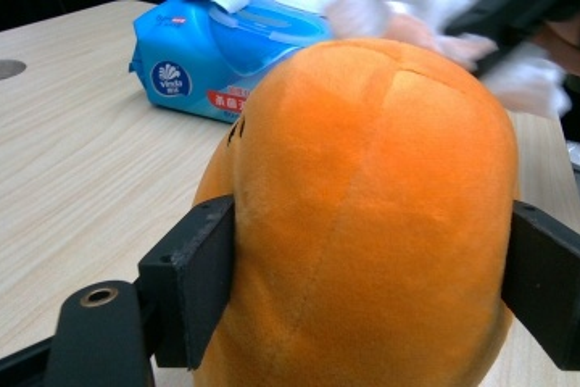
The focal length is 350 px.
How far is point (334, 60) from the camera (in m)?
0.076
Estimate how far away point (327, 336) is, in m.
0.067
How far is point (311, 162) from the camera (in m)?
0.070
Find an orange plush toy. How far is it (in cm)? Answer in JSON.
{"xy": [364, 163], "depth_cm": 6.8}
